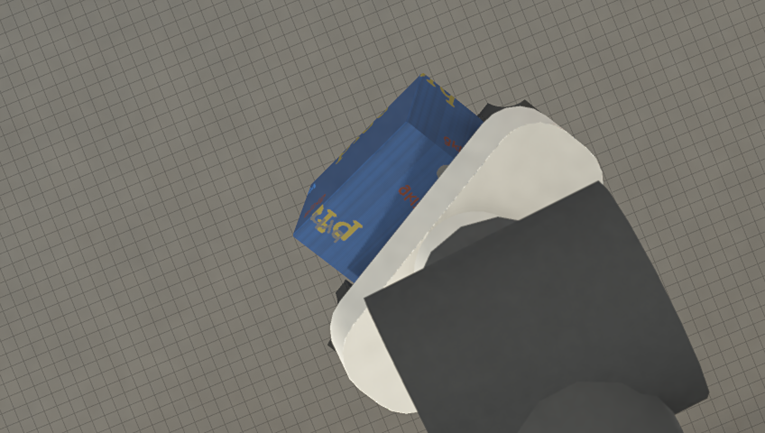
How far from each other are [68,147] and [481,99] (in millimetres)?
362

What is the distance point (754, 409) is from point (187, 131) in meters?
0.550

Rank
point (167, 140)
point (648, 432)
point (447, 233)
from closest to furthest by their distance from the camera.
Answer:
point (648, 432) < point (447, 233) < point (167, 140)

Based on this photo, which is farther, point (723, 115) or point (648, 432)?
point (723, 115)

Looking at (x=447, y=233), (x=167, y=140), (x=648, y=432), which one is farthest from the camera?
(x=167, y=140)

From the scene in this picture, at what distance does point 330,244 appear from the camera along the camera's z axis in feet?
3.577

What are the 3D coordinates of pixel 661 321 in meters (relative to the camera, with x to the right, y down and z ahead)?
(0.093, 0.035, 0.804)

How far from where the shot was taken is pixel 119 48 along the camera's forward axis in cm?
211.0

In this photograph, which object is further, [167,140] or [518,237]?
[167,140]

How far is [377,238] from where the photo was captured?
1084mm

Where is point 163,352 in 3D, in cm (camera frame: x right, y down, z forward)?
(-19.1, 11.8, 211.1)

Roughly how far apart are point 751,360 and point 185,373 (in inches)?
19.40

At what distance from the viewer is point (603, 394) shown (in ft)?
2.641

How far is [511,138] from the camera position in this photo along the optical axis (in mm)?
958

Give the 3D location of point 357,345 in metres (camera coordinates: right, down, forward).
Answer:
(-0.010, 0.052, 0.967)

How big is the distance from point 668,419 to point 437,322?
84 millimetres

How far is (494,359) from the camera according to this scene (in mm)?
803

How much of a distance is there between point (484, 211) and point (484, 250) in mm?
134

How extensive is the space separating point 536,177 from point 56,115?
1200 mm

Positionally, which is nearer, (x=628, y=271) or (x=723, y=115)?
(x=628, y=271)

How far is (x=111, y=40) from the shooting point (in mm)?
2110

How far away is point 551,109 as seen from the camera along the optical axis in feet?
6.924

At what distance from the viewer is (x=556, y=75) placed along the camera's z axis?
6.924 feet
